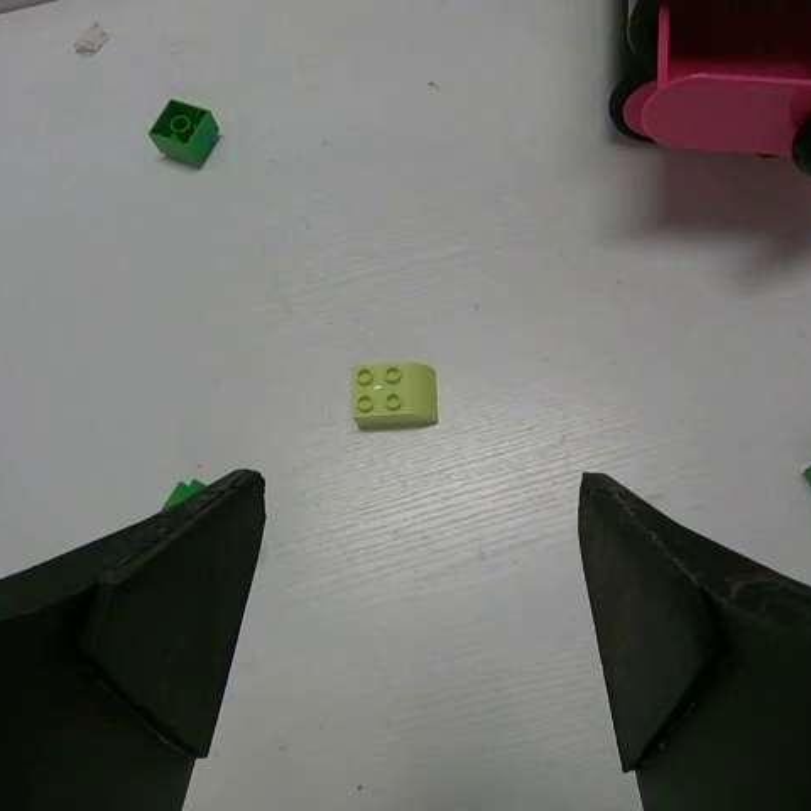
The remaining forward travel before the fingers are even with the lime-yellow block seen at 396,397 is 16.3 centimetres.
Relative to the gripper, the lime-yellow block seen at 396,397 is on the left.
